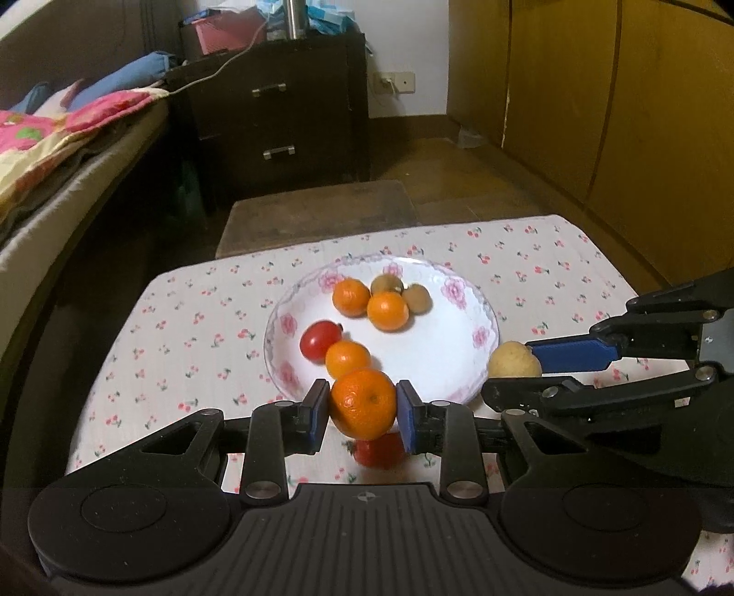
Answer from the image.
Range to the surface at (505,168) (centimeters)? 105.1cm
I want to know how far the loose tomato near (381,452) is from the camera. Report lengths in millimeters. 206mm
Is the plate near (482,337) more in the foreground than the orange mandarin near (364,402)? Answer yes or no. no
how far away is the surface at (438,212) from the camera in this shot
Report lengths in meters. 0.938m
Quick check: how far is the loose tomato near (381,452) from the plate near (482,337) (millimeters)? 122mm
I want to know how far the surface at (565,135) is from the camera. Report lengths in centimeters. 71.7cm
